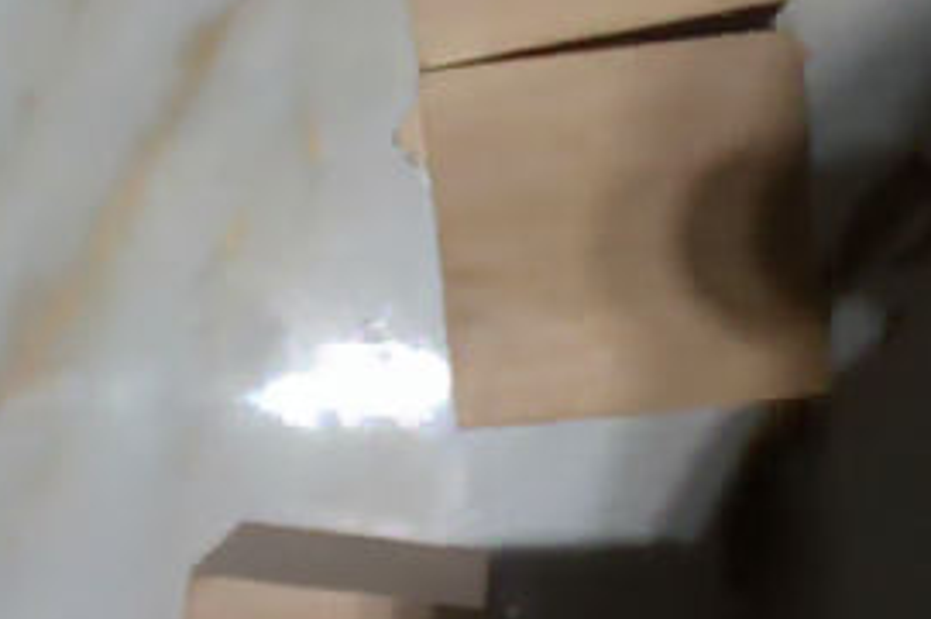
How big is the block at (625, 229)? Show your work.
Real span ~ 4.8 cm
Endpoints: (442, 247), (805, 213)
Apparent span = sqrt((805 - 442)**2 + (247 - 213)**2) = 365 px
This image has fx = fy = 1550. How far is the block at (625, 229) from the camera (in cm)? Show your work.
Depth = focal length * real span / apparent span = 1550 * 4.8 / 365 = 20.4 cm
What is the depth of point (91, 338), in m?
0.309
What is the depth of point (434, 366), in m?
0.305
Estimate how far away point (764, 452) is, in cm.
30.0
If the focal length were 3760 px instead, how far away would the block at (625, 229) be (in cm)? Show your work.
Depth = focal length * real span / apparent span = 3760 * 4.8 / 365 = 49.4 cm
